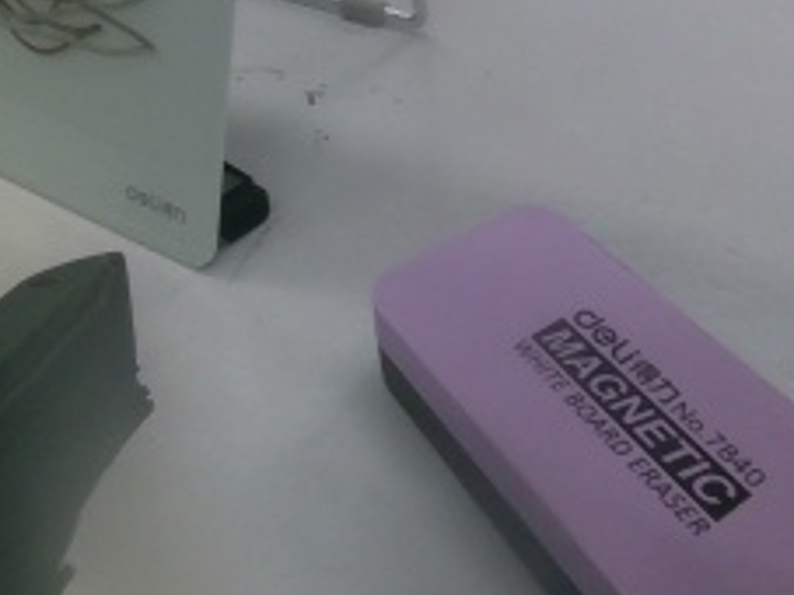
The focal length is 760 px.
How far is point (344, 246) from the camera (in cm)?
21.1
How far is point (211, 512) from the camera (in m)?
0.155
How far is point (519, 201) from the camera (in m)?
0.222
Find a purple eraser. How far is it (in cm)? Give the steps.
Pixel: (638, 453)
Opposite edges: (557, 568), (764, 386)
Span in pixels = sqrt((764 - 557)**2 + (568 - 386)**2) = 276 px
Physical span ~ 5.1 cm
Depth = focal length * physical span / span in pixels = 760 * 5.1 / 276 = 14.0 cm
